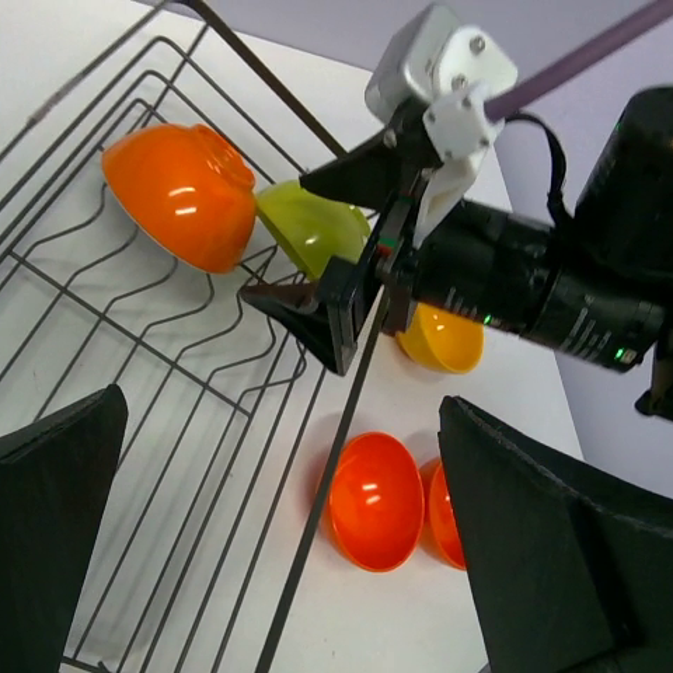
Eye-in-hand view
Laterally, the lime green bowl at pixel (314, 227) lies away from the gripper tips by 12 millimeters to the right.
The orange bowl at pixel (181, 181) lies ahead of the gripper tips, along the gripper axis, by 210 millimeters.
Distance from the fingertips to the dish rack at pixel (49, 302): 285 millimeters.
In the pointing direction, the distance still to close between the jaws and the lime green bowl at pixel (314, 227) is 229 millimeters.
